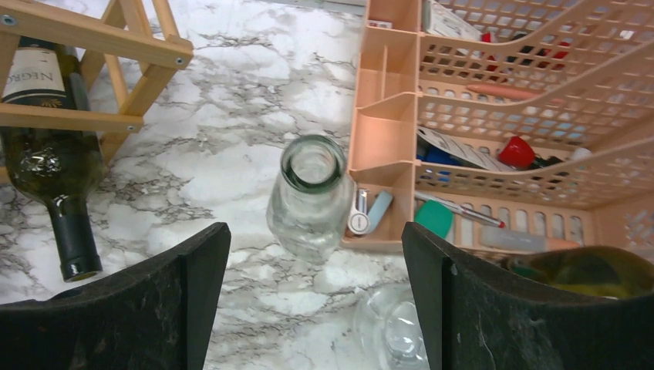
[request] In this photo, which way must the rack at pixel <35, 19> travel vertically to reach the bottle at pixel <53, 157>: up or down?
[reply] down
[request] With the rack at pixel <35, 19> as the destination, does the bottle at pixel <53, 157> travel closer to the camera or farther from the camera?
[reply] closer
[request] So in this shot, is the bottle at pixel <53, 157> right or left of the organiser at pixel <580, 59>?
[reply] left
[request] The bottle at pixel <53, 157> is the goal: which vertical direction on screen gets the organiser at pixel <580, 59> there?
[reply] down
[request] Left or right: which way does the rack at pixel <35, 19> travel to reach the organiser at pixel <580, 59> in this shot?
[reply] right
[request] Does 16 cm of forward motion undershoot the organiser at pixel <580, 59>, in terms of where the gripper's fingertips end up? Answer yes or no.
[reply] yes
